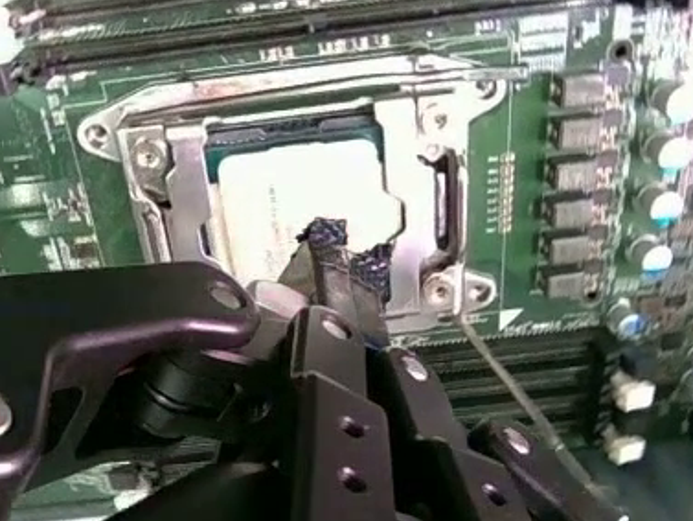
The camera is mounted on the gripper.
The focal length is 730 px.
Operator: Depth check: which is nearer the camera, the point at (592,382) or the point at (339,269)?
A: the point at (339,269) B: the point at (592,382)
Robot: A: the point at (339,269)
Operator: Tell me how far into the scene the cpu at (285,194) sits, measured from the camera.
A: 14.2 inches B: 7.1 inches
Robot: B: 7.1 inches
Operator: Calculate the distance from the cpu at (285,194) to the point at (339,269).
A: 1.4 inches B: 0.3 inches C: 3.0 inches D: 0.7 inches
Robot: A: 1.4 inches
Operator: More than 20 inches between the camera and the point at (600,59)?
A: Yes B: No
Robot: B: No
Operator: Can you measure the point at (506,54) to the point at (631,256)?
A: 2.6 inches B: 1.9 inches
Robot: A: 2.6 inches
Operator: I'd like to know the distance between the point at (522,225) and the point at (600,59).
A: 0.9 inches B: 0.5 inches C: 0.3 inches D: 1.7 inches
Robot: D: 1.7 inches
